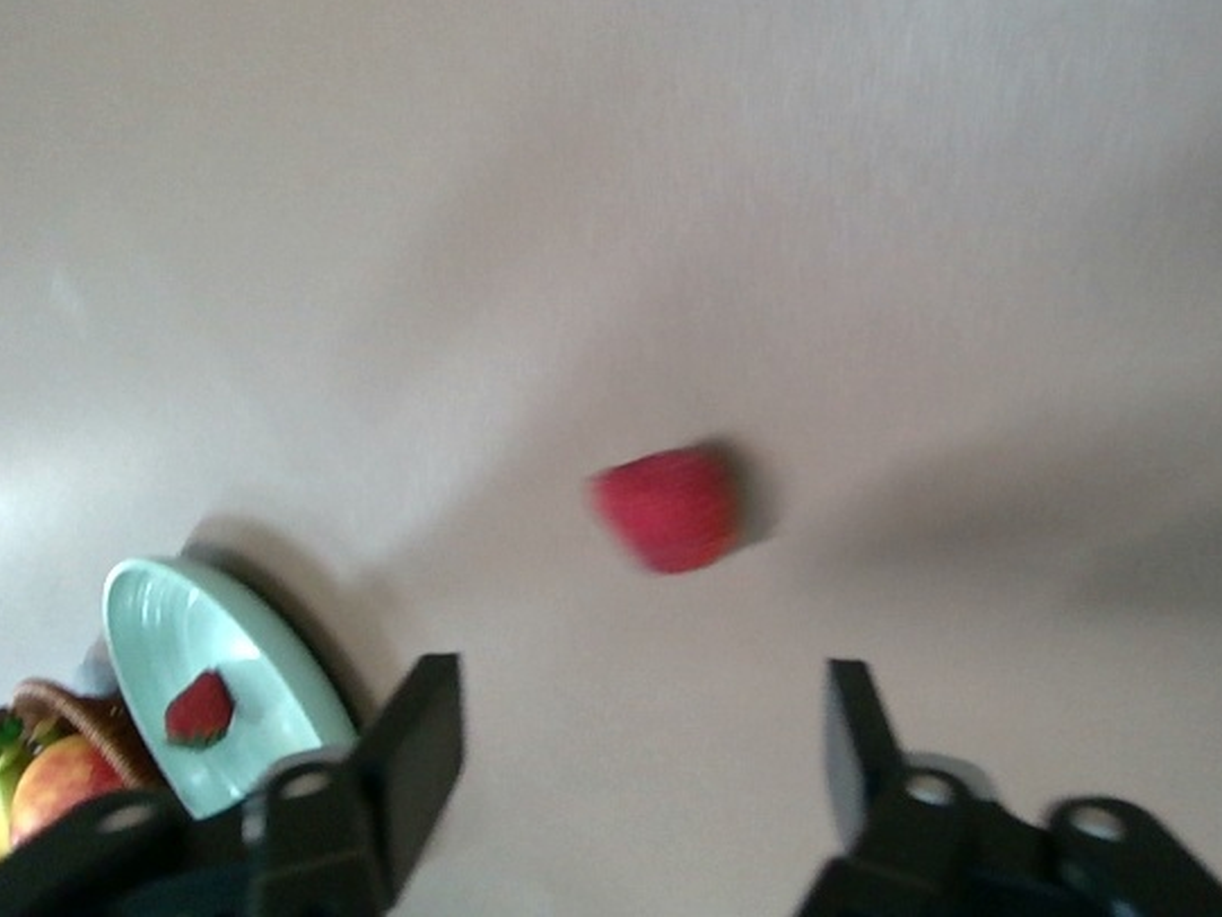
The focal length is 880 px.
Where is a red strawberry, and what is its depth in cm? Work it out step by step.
Pixel: (671, 500)
Edges: (614, 531), (736, 491)
Size in pixels = √((736 − 614)² + (531 − 491)²) = 128 px
Physical size ≈ 3.4 cm
Depth = focal length × physical size / size in pixels = 880 × 3.4 / 128 = 23.4 cm
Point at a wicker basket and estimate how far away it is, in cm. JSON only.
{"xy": [100, 719], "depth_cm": 50.1}
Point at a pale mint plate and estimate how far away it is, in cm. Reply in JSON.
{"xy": [181, 617], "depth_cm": 44.2}
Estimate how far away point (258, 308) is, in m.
0.326
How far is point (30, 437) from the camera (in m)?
0.493
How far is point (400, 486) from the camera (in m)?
0.314
